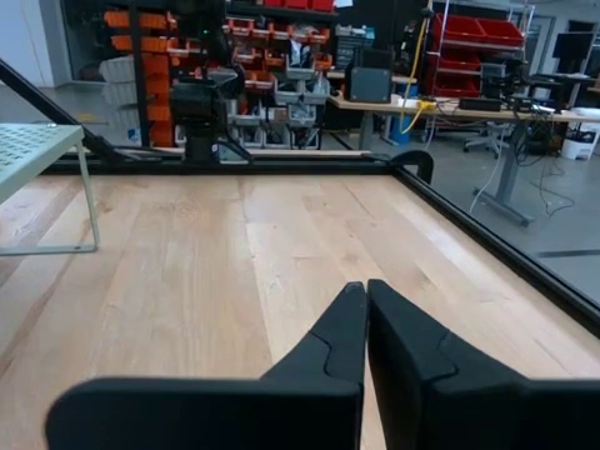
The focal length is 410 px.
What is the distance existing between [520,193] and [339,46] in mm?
2027

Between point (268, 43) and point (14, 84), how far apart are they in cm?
194.7

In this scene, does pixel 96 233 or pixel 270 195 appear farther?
pixel 270 195

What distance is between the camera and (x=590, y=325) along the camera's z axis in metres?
0.368

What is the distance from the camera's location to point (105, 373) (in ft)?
0.999

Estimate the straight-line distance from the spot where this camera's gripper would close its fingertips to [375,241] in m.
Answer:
0.423

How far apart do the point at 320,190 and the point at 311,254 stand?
0.239 metres

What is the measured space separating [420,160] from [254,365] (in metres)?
0.624

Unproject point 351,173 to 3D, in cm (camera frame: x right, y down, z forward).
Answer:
(10.4, -10.4, 80.6)

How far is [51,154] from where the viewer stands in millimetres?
339

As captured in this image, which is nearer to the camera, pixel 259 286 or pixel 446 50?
pixel 259 286

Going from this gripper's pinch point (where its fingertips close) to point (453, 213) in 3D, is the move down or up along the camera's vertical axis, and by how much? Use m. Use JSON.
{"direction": "up", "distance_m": 0.037}

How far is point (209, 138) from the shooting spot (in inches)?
28.46

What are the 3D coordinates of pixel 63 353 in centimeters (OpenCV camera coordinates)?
(-18.3, 10.0, 32.2)

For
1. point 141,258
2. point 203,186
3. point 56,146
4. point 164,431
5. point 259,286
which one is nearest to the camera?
point 164,431

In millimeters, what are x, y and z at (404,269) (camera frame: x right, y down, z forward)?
(121, 51, 461)

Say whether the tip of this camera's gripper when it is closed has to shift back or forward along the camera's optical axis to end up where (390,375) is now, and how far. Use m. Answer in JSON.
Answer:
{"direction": "back", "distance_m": 0.031}

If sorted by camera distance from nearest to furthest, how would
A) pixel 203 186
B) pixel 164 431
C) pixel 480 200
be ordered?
1. pixel 164 431
2. pixel 203 186
3. pixel 480 200

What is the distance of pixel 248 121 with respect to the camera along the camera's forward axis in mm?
2511

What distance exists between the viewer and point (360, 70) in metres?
2.500

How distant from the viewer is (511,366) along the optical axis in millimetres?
323

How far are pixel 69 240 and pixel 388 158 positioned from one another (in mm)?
591

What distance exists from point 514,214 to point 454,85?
143.9 centimetres

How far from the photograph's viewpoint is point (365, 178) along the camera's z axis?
0.781 m

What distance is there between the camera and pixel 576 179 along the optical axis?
3923 millimetres

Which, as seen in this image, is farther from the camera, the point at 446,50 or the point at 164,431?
the point at 446,50

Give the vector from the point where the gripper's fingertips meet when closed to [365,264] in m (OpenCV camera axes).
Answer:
(0.060, 0.027, 0.361)
